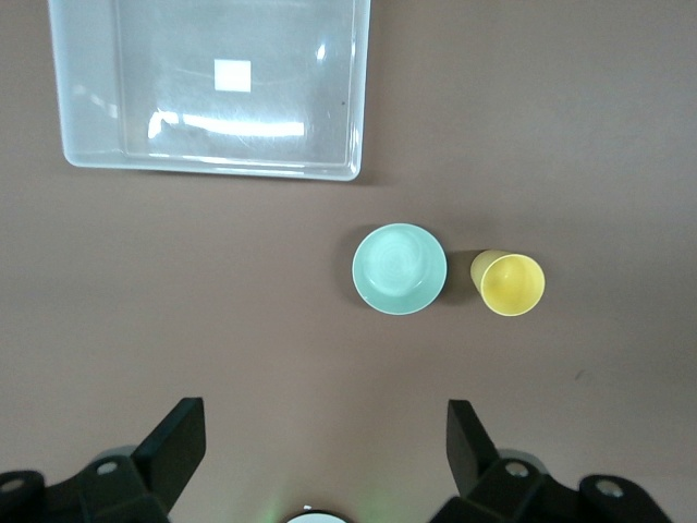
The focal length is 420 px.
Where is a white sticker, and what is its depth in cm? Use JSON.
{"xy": [233, 73], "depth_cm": 52.3}
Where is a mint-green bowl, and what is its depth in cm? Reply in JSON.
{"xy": [400, 266], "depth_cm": 58.1}
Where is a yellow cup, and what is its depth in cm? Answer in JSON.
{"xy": [509, 280], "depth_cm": 55.2}
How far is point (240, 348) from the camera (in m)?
0.606
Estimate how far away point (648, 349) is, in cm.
61.1
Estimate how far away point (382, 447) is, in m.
0.645
